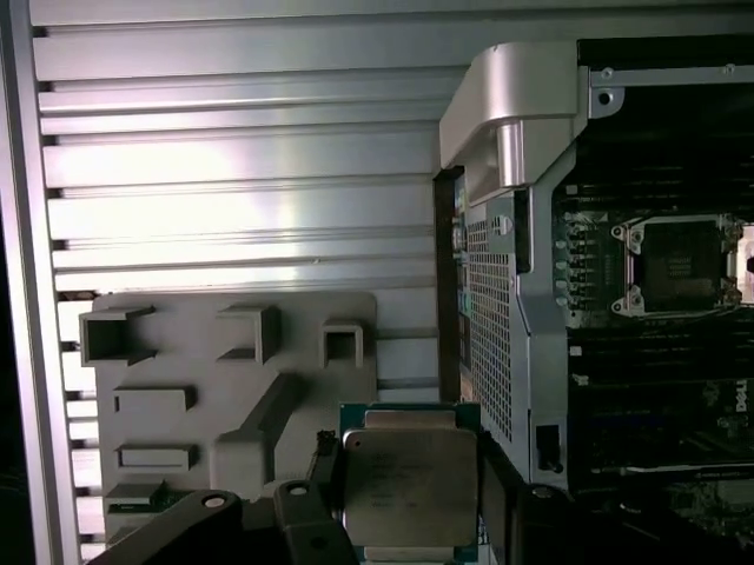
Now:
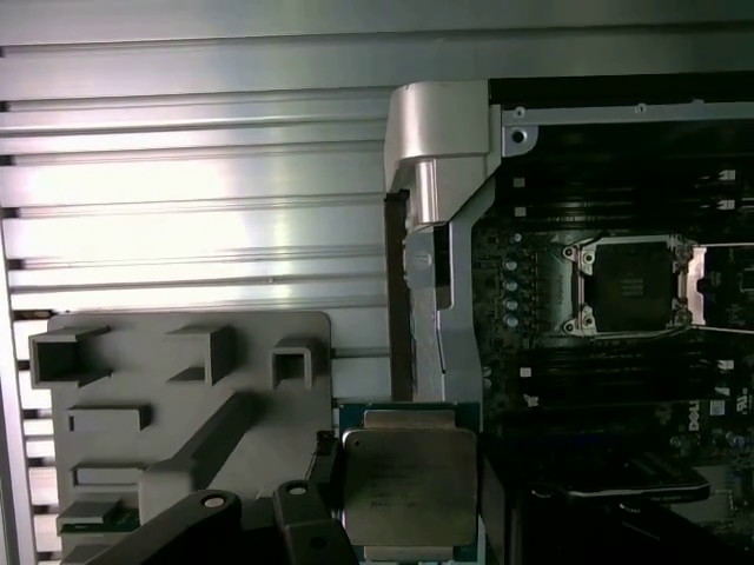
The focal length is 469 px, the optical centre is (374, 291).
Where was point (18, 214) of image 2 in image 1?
[62, 195]
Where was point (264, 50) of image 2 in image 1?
[311, 29]
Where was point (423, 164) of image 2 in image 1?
[506, 126]
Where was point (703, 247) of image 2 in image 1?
[753, 226]
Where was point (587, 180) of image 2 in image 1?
[636, 159]
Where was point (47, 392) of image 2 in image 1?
[92, 373]
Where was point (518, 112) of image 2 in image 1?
[606, 73]
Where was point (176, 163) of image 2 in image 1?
[221, 142]
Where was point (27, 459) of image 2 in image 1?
[70, 441]
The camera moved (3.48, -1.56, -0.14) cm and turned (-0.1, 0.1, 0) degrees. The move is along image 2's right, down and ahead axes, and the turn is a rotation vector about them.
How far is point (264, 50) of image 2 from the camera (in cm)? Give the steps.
In image 1: (311, 29)
Lens distortion: small
With the camera's turn undone = (311, 29) rotated by (0.1, -0.1, 0) degrees = (310, 28)
Parallax in x = 310 - 264 = 46 px
Pixels from centre = 310 - 374 = -64 px
Depth = (focal length * move right - pixels from centre * move ahead) / parallax = (469 * 3.48 - (-64) * (-0.14)) / 46 = (1632.12 - 8.96) / 46 = 1623.16 / 46 = 35.3 cm
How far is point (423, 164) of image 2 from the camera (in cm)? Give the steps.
In image 1: (506, 126)
Lens distortion: small
With the camera's turn undone = (506, 126) rotated by (0.1, -0.1, 0) degrees = (505, 125)
Parallax in x = 505 - 423 = 82 px
Pixels from centre = 505 - 374 = 131 px
Depth = (focal length * move right - pixels from centre * move ahead) / parallax = (469 * 3.48 - 131 * (-0.14)) / 82 = (1632.12 - (-18.34)) / 82 = 1650.46 / 82 = 20.1 cm
